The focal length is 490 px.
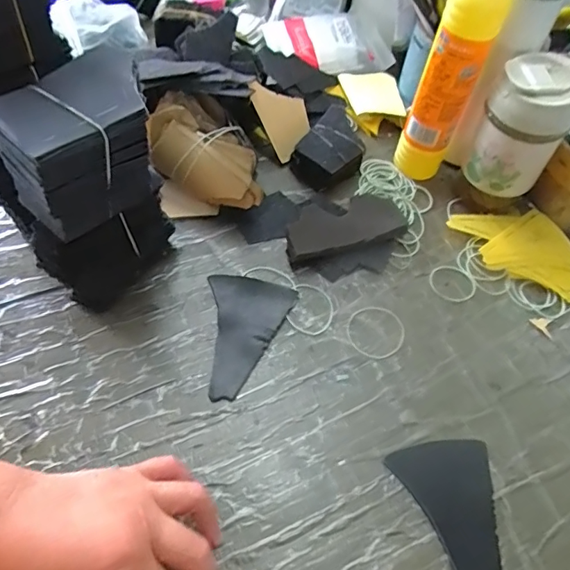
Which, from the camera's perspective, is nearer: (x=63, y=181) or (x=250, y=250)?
(x=63, y=181)

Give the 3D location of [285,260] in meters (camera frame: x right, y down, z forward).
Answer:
(0.001, -0.025, 0.494)

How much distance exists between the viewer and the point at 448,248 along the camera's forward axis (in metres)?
0.517

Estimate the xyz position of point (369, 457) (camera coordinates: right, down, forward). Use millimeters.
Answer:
(67, 138, 393)

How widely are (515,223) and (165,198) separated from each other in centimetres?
38.0

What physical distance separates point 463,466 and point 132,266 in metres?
0.332

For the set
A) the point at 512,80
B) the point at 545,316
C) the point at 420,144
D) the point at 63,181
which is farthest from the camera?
the point at 420,144

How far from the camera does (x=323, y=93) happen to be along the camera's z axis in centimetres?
62.7

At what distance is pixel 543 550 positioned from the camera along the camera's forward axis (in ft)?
1.189

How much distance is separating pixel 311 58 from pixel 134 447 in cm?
52.1

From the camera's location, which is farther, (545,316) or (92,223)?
(545,316)

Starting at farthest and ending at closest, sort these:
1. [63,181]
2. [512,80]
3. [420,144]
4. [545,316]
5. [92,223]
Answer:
1. [420,144]
2. [545,316]
3. [512,80]
4. [92,223]
5. [63,181]

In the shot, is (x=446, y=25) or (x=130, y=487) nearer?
(x=130, y=487)

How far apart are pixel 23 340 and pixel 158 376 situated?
12.1 cm

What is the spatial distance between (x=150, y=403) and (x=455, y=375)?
26.6cm

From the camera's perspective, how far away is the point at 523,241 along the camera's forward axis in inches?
20.17

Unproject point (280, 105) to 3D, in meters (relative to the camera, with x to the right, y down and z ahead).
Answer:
(-0.005, -0.202, 0.549)

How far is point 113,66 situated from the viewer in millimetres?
334

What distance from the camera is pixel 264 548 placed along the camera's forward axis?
0.351m

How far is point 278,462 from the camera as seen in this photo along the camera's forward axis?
38.6 centimetres

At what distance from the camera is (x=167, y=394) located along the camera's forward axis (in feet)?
1.340

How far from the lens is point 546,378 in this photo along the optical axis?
1.449 ft

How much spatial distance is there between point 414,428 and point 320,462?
86 mm
